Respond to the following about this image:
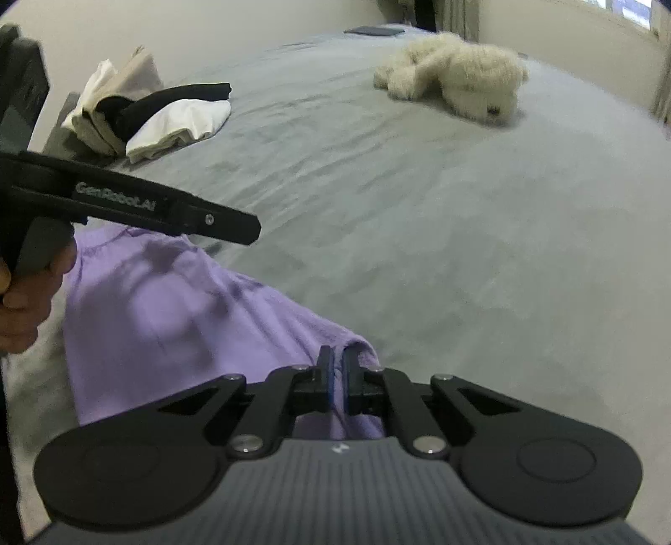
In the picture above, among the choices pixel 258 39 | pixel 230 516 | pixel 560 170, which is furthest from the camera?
pixel 258 39

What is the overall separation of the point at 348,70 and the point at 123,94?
458 millimetres

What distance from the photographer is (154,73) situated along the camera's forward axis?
40.3 cm

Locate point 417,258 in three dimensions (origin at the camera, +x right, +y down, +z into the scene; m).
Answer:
(0.054, -0.014, 0.209)

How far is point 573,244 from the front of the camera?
20.6 centimetres

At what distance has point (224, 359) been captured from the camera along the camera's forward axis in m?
0.163

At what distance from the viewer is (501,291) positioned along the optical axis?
184 millimetres

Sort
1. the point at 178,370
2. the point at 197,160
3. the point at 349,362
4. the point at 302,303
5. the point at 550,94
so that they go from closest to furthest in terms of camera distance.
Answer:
the point at 349,362
the point at 178,370
the point at 302,303
the point at 197,160
the point at 550,94

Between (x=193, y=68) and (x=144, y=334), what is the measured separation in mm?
1578

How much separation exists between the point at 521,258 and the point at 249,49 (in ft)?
5.799

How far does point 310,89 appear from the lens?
18.80 inches

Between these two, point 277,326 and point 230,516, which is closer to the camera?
point 230,516

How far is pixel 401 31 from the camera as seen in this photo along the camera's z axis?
108.3 centimetres

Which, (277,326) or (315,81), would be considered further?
(315,81)

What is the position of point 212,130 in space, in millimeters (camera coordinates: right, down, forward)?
(-173, -204, 370)

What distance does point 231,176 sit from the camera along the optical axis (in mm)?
299

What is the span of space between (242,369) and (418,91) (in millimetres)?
449

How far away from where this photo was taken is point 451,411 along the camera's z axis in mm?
70

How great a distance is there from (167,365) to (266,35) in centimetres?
185.4

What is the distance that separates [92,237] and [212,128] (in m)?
0.226

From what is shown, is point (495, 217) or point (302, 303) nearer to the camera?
point (302, 303)

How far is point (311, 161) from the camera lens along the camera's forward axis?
0.302 m

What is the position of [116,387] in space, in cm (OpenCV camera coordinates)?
(-14.1, 7.0, 15.2)
